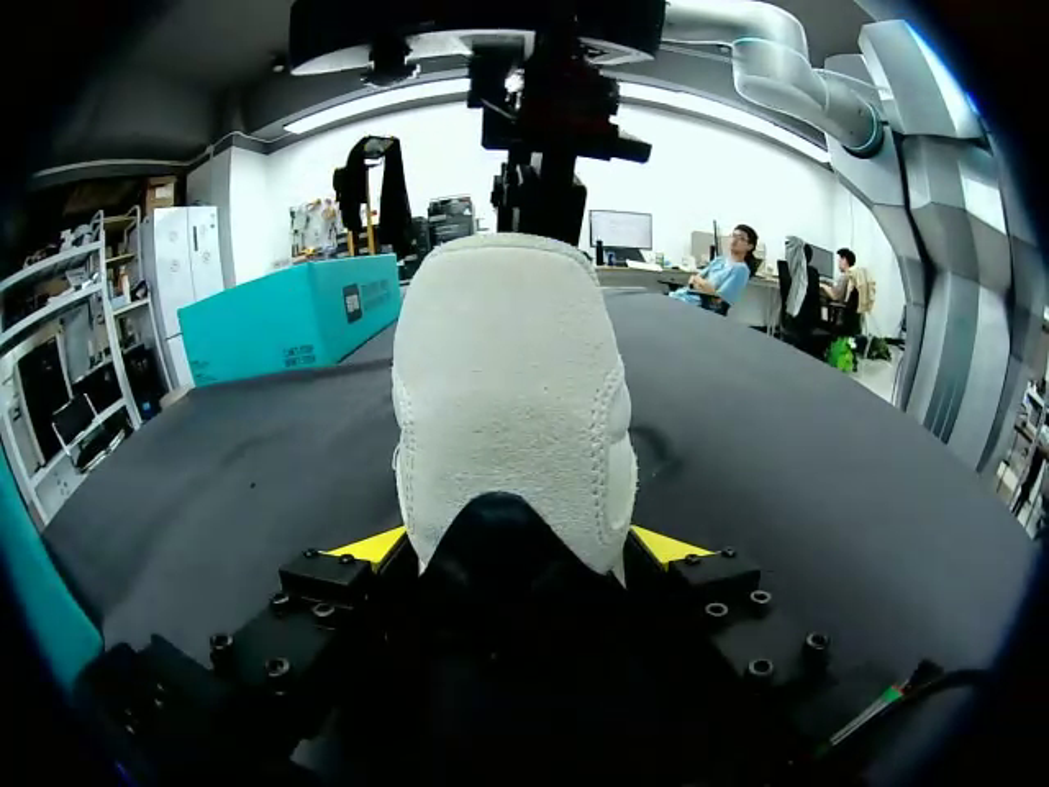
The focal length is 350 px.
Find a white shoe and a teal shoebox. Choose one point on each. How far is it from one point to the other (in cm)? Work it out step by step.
White shoe: at (512, 397), depth ≈ 7.7 cm
Teal shoebox: at (304, 315), depth ≈ 35.9 cm
Difference across the image ≈ 28.7 cm
Depth difference = 35.9 − 7.7 = 28.2 cm
Straight-line distance = √(difference across the image² + depth difference²) = √(28.7² + 28.2²) = 40.2 cm
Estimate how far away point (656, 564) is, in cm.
7.4
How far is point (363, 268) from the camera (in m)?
0.49
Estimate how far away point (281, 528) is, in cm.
14.3
